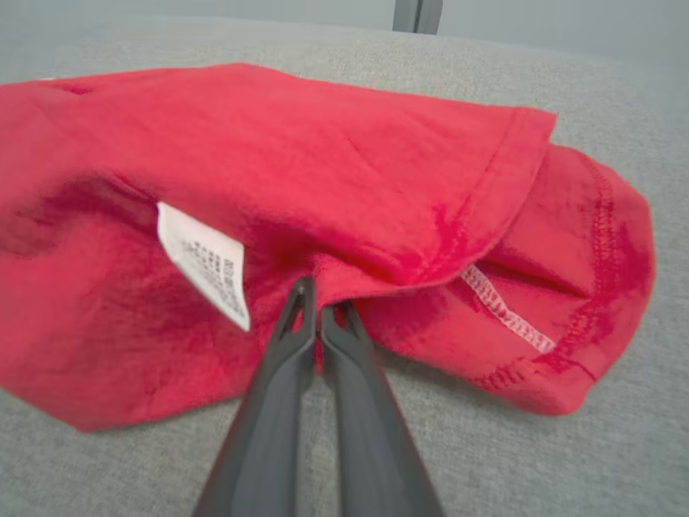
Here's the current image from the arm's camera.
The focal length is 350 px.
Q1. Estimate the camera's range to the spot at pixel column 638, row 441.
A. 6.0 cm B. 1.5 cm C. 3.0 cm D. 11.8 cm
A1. D

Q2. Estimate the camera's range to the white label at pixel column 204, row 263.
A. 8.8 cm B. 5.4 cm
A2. A

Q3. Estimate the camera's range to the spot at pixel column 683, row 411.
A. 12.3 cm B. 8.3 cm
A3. A

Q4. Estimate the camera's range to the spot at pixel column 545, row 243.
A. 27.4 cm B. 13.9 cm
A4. B

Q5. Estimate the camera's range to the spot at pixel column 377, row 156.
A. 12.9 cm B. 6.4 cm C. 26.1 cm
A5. A

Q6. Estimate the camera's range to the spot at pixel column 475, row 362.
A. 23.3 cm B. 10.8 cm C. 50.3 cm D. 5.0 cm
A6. B

